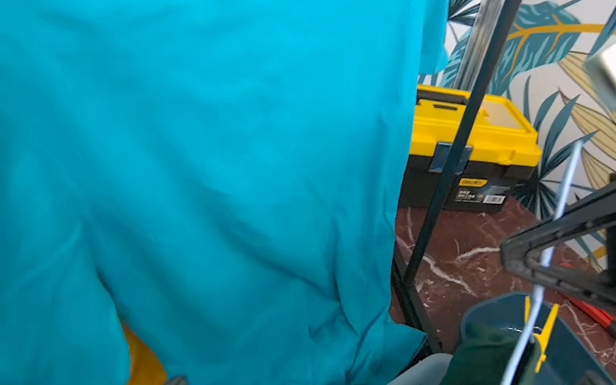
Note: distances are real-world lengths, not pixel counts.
Prompt: Can you estimate how far the spot at pixel [593, 0] is from the spot at pixel [598, 342]? Reply in plain English.
Response: About 0.546 metres apart.

Prompt: Which is the far one, the spot at pixel [598, 342] or the spot at pixel [167, 162]? Reply in plain English.
Response: The spot at pixel [598, 342] is the more distant one.

Prompt: Please report the distance between the lens and the spot at pixel [455, 191]. Reply in plain English.
Response: It's about 0.684 metres away.

Prompt: How far would I have to move to get from the spot at pixel [86, 197] to the spot at pixel [161, 65] in a straight line? Reply in plain English.
Response: Estimated: 0.073 metres.

Prompt: farther from camera: the spot at pixel [593, 0] or the spot at pixel [86, 197]? Reply in plain English.
Response: The spot at pixel [593, 0] is deeper.

Prompt: depth of the spot at pixel [161, 65]
Reply in plain English.
Response: 0.194 metres from the camera.

Prompt: 0.12 metres: is the spot at pixel [172, 132] farther than that from the camera? (yes/no)
Response: Yes

Prompt: need distance the spot at pixel [167, 162] to the spot at pixel [455, 191]
Reply in plain English.
Response: About 0.578 metres, straight-line.

